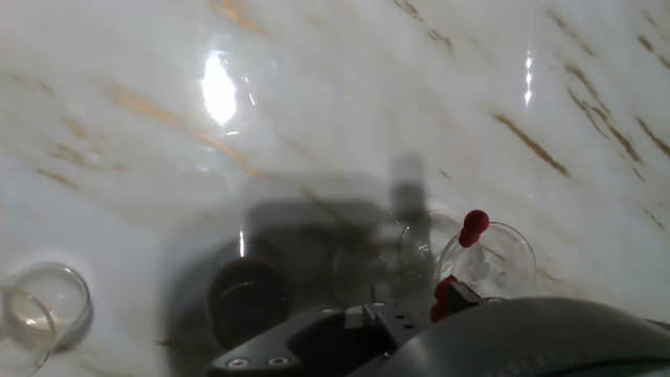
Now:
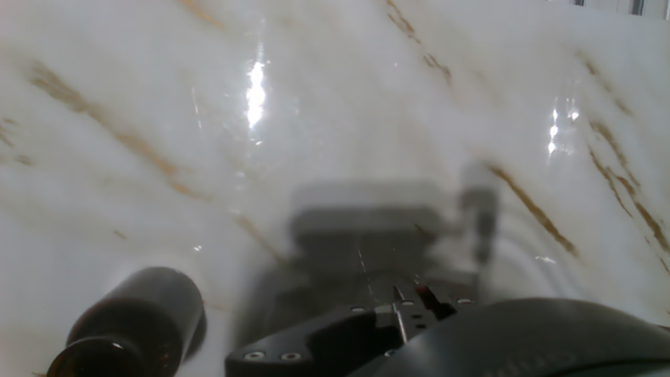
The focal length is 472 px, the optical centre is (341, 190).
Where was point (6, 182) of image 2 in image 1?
[106, 189]
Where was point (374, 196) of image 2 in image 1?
[405, 153]
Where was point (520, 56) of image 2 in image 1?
[504, 20]
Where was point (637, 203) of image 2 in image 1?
[609, 127]
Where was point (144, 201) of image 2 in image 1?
[223, 187]
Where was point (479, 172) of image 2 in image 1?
[485, 121]
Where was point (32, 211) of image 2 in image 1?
[132, 209]
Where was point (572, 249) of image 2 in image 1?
[564, 172]
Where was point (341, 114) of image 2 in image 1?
[369, 90]
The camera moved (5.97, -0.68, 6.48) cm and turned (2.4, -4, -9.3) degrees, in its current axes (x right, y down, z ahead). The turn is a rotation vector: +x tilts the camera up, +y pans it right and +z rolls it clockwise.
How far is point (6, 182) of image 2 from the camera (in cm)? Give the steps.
In image 1: (106, 189)
Lens distortion: small
With the camera's turn undone = (106, 189) rotated by (-2.4, 4, 9.3) degrees = (147, 174)
Shift in x = 147 - 6 = 141 px
Pixels from centre = 147 - 341 = -194 px
Depth = (focal length · move right - pixels from centre · move ahead) / shift = (472 · 5.97 - (-194) · 6.48) / 141 = (2817.84 - (-1257.12)) / 141 = 4074.96 / 141 = 28.9 cm
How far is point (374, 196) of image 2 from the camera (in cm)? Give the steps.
In image 1: (405, 153)
Lens distortion: small
With the camera's turn undone = (405, 153) rotated by (-2.4, 4, 9.3) degrees = (442, 186)
Shift in x = 442 - 374 = 68 px
Pixels from centre = 442 - 341 = 101 px
Depth = (focal length · move right - pixels from centre · move ahead) / shift = (472 · 5.97 - 101 · 6.48) / 68 = (2817.84 - 654.48) / 68 = 2163.36 / 68 = 31.8 cm
